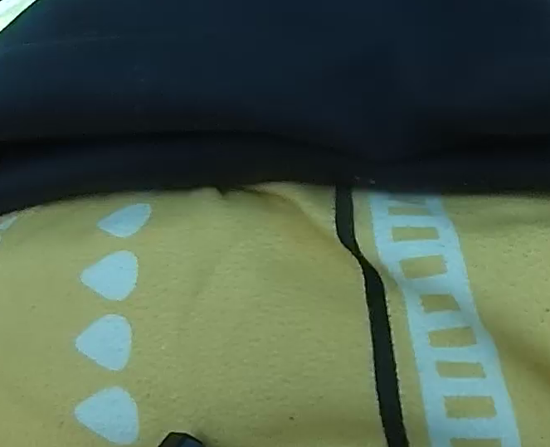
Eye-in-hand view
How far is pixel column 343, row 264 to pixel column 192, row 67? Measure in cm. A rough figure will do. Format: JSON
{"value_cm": 8}
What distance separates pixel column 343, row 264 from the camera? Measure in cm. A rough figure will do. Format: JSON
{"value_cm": 12}
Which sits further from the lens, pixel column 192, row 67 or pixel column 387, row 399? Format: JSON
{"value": "pixel column 192, row 67"}
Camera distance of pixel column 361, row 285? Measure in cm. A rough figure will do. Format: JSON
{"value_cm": 11}
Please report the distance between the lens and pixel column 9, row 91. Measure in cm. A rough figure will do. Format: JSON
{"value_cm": 17}
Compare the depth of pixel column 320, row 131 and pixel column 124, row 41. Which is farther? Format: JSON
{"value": "pixel column 124, row 41"}
